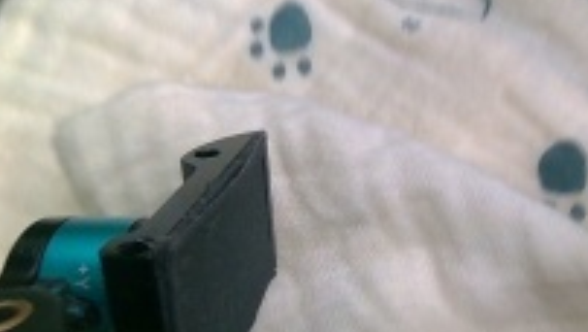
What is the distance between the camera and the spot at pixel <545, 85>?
Around 14.3 cm.
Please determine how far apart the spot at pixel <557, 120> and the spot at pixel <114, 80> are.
About 10.4 cm.
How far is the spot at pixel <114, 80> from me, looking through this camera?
The depth is 15.7 cm.
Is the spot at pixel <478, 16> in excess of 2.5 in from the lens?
Yes
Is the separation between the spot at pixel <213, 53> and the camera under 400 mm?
Yes
